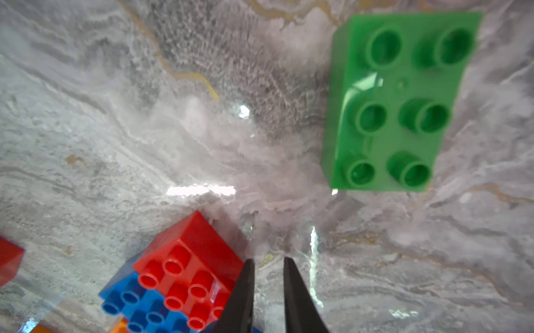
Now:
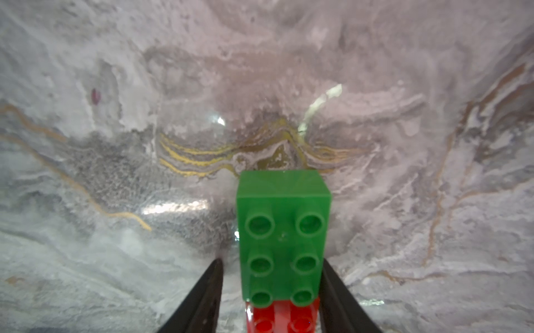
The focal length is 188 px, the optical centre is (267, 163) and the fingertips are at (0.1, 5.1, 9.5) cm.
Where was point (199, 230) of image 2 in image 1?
[273, 103]
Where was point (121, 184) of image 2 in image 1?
[194, 30]
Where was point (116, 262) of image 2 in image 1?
[176, 144]
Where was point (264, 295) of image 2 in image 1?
[368, 168]
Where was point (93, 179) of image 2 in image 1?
[164, 23]
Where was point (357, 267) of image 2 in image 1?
[458, 176]
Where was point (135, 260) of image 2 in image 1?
[196, 143]
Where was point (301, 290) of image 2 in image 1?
[418, 164]
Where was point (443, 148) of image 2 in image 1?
out of view
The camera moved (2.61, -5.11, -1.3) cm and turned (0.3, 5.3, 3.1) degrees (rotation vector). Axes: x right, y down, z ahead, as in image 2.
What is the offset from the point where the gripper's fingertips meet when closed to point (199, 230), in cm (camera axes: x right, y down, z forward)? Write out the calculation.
Match in image 1: (273, 103)
Lens distortion: small
With the camera's turn undone = (273, 103) rotated by (-0.3, -5.3, -3.1) degrees = (252, 104)
Disparity in y = 104 − 230 = -126 px
Pixels from centre = 104 − 163 = -59 px
Depth = (focal length × move down − pixels from centre × move ahead) ÷ disparity = (188 × (-5.11) − (-59) × (-1.3)) ÷ (-126) = (-960.68 − 76.7) ÷ (-126) = -1037.38 ÷ (-126) = 8.2 cm
Right of the camera = (x − centre x) × depth ÷ focal length = (199 − 267) × 8.2 ÷ 188 = -3.0 cm
Down from the camera = (y − centre y) × depth ÷ focal length = (230 − 163) × 8.2 ÷ 188 = 2.9 cm
Offset = (right, down, depth) − fingertips = (-3.0, 2.9, 8.2) − (0.1, 5.1, 9.5) = (-3.1, -2.2, -1.3) cm
Between the fingers? no
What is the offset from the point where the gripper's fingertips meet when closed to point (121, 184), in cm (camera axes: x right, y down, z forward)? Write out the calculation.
Match in image 1: (194, 30)
Lens distortion: small
With the camera's turn undone = (194, 30) rotated by (-0.3, -5.3, -3.1) degrees = (166, 31)
Disparity in y = 31 − 184 = -153 px
Pixels from centre = 31 − 163 = -132 px
Depth = (focal length × move down − pixels from centre × move ahead) ÷ disparity = (188 × (-5.11) − (-132) × (-1.3)) ÷ (-153) = (-960.68 − 171.6) ÷ (-153) = -1132.28 ÷ (-153) = 7.4 cm
Right of the camera = (x − centre x) × depth ÷ focal length = (121 − 267) × 7.4 ÷ 188 = -5.7 cm
Down from the camera = (y − centre y) × depth ÷ focal length = (184 − 163) × 7.4 ÷ 188 = 0.8 cm
Offset = (right, down, depth) − fingertips = (-5.7, 0.8, 7.4) − (0.1, 5.1, 9.5) = (-5.8, -4.3, -2.1) cm
Between the fingers? no
